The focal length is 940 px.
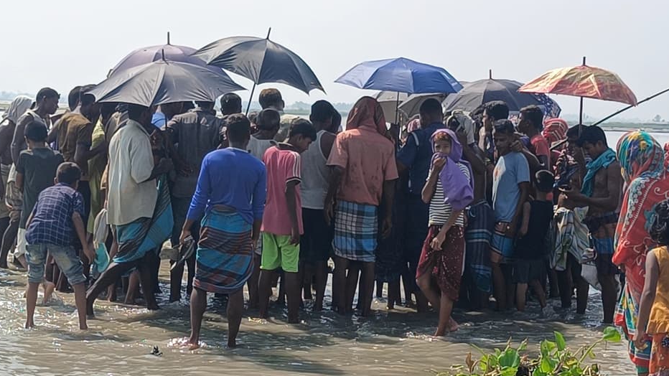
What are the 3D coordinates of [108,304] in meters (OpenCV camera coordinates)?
(-2.08, 1.07, 8.60)

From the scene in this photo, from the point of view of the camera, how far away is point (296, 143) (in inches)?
308

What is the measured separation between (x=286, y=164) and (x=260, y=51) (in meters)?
1.65

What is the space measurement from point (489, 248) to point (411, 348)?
1585 mm

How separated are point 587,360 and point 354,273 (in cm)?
221

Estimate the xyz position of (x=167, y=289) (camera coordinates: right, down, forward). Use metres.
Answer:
(-1.71, 1.04, 9.57)

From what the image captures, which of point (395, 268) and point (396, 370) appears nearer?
point (396, 370)

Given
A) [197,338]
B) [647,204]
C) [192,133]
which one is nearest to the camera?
[647,204]

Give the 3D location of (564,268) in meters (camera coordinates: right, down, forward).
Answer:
(2.14, 0.75, 8.76)

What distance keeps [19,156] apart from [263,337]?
122 inches

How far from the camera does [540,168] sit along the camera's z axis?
337 inches

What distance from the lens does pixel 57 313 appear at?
8.15 metres

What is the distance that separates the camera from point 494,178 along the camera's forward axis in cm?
848

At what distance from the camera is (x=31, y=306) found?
296 inches

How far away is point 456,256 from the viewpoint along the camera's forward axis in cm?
746

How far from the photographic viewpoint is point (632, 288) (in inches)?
233

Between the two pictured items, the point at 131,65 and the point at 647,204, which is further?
the point at 131,65

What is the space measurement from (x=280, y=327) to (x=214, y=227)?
1.50m

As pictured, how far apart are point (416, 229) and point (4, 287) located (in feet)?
13.5

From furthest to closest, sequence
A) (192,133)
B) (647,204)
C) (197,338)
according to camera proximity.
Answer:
(192,133) > (197,338) > (647,204)

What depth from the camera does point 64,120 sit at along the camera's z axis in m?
8.93

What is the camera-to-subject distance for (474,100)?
11.2 m

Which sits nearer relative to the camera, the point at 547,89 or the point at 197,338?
the point at 197,338
